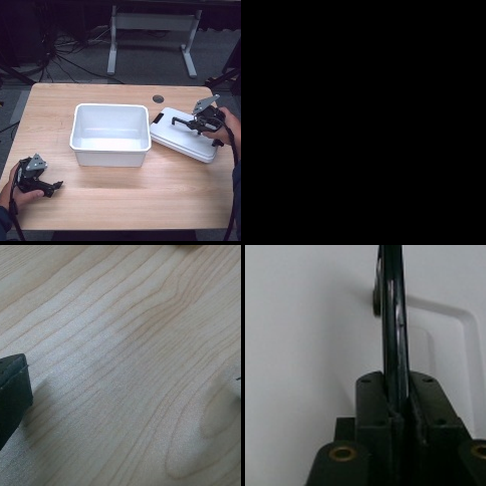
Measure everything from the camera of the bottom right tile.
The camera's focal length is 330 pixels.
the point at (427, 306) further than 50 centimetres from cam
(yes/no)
no
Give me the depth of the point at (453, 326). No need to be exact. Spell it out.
twenty-two centimetres
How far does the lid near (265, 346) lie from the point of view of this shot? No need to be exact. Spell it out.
eighteen centimetres
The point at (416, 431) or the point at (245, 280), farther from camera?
the point at (245, 280)
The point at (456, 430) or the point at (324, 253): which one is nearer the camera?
the point at (456, 430)
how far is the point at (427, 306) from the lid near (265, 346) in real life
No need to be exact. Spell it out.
ten centimetres
